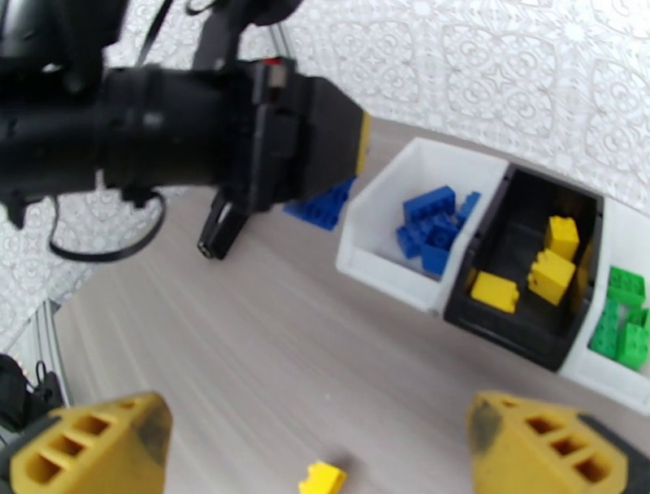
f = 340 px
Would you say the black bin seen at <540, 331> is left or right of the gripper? Right.
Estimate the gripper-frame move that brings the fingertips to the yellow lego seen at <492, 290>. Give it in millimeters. Right: 150mm, down: 73mm and forward: 168mm.
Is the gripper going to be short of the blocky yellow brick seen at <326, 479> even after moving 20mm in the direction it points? Yes.
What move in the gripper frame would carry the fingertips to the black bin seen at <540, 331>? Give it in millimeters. Right: 175mm, down: 77mm and forward: 111mm.
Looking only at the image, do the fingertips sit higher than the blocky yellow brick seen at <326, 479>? Yes.
